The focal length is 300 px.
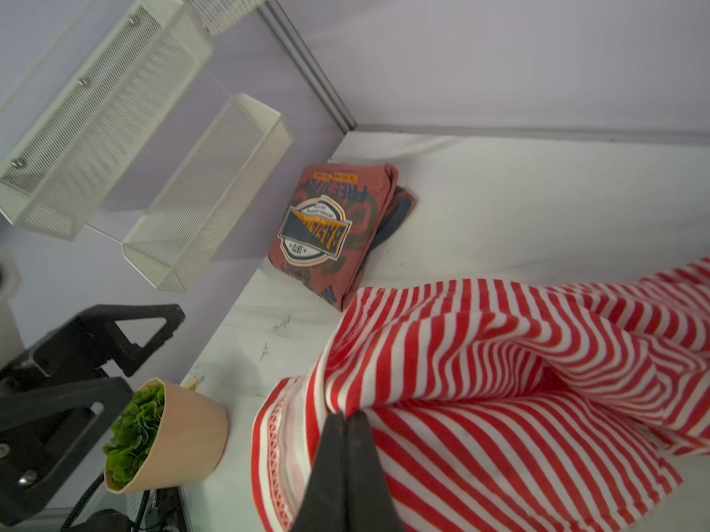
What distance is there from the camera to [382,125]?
657 millimetres

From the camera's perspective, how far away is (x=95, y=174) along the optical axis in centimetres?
37.2

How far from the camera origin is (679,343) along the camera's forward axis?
0.581 feet

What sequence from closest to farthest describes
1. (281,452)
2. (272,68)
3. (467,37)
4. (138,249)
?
(281,452) → (467,37) → (138,249) → (272,68)

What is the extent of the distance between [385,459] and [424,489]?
0.017 m

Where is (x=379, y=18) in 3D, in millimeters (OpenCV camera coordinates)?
(36, -343, 435)

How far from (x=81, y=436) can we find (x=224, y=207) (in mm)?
354

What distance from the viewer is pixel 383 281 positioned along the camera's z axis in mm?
449

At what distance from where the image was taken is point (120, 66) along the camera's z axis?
42.9 cm

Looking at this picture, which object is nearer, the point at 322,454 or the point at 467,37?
the point at 322,454

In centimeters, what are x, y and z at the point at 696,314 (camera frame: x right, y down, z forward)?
(19.5, 2.6, 18.0)

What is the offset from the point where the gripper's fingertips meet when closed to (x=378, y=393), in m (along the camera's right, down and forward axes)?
(0.012, -0.009, 0.002)

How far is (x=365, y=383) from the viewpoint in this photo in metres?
0.097

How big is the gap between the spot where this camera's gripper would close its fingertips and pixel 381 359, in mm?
24

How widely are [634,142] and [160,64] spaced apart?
57.2 centimetres

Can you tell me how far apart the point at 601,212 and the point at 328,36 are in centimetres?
50.1

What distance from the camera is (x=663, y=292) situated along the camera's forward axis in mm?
212

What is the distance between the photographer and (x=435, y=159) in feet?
1.647

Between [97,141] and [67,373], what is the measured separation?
27.7cm

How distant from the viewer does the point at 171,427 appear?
1.314ft

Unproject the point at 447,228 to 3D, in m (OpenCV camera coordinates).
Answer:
(0.131, -0.051, 0.429)

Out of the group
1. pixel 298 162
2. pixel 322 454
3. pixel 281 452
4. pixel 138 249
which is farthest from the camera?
pixel 298 162

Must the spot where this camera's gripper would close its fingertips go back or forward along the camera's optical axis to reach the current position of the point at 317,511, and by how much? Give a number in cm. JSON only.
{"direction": "back", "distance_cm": 3.5}

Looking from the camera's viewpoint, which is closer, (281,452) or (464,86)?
(281,452)

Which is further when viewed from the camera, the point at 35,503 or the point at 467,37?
the point at 467,37

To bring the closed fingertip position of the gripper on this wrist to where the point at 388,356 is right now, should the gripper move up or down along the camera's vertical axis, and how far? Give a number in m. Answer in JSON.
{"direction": "up", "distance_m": 0.019}

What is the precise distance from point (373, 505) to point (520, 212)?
1.286 feet
